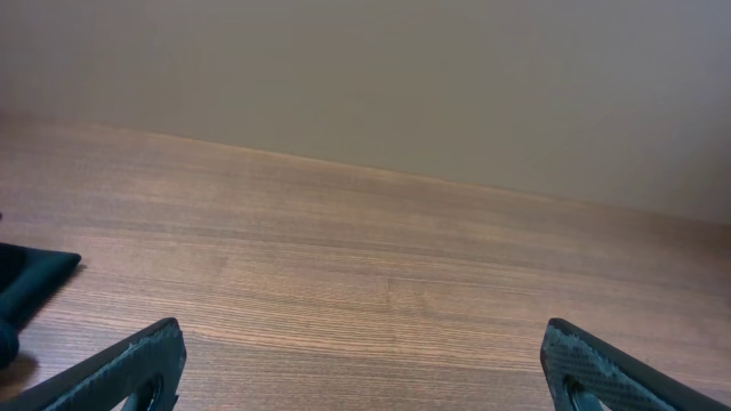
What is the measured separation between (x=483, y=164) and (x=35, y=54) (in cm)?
69.0

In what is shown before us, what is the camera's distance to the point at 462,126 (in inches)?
23.63

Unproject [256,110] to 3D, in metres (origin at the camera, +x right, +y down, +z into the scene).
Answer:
(-0.169, -0.149, 0.569)

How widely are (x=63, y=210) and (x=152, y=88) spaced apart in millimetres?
244

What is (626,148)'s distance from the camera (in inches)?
25.04

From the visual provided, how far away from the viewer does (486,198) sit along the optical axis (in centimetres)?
61.6

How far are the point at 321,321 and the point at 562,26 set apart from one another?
52.5 cm

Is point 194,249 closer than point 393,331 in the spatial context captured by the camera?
No

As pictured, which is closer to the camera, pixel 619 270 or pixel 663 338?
pixel 663 338

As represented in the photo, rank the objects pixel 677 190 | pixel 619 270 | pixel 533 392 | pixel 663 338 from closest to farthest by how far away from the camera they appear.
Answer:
pixel 533 392
pixel 663 338
pixel 619 270
pixel 677 190

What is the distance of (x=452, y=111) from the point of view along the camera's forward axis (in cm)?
58.6

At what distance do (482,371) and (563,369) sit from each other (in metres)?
0.250

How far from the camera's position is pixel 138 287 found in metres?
0.313

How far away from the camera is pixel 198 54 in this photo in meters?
0.524

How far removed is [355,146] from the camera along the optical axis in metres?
0.609

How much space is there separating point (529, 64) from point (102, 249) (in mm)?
592

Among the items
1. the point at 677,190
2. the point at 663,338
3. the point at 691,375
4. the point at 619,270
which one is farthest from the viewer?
the point at 677,190

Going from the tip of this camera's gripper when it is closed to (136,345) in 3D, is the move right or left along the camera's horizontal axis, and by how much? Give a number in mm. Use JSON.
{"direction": "left", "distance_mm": 47}

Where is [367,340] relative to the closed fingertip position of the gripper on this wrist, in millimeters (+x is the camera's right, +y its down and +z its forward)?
(2, 80, 218)

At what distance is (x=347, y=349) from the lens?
0.301 m

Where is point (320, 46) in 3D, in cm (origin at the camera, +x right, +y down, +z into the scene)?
(-6.5, -22.9, 52.7)

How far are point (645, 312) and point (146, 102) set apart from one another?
727 mm

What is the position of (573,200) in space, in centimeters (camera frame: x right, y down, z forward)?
(38.7, -1.2, 68.6)

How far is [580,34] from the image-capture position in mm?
536

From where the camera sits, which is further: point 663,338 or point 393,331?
point 663,338

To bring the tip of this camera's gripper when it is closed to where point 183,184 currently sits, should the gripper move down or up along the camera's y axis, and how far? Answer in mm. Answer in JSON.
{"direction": "up", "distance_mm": 62}

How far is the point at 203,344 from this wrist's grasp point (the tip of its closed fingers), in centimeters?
23.1
